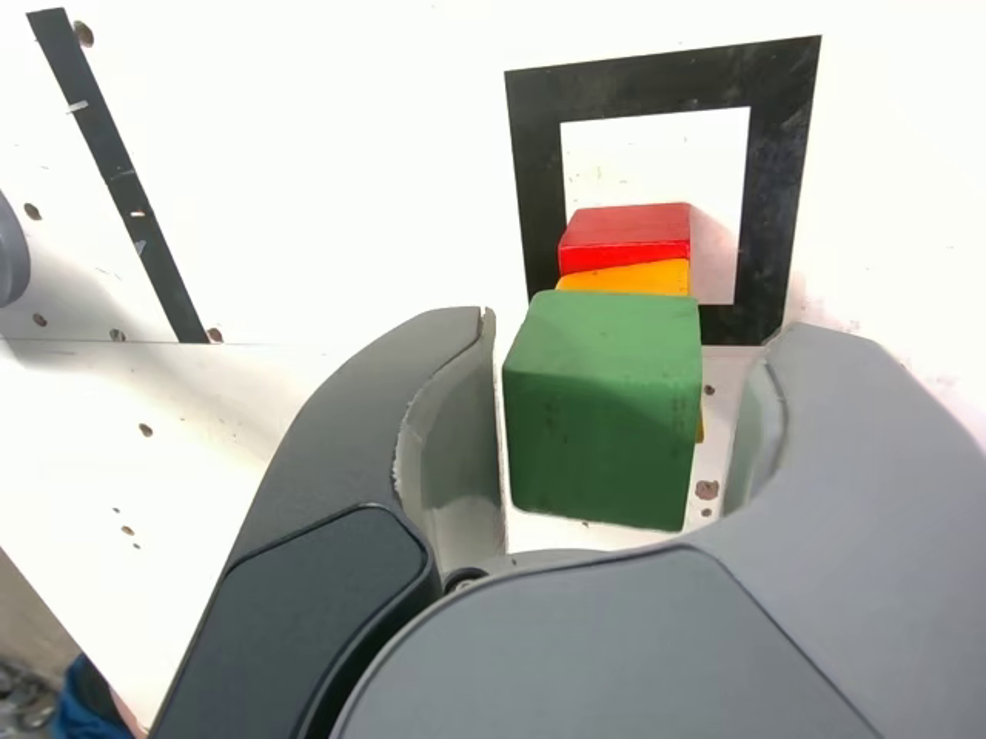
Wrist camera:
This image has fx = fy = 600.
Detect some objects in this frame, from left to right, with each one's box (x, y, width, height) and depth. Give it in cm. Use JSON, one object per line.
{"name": "yellow block", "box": [558, 259, 132, 37], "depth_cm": 17.4}
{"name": "red block", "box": [559, 203, 131, 73], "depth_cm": 19.3}

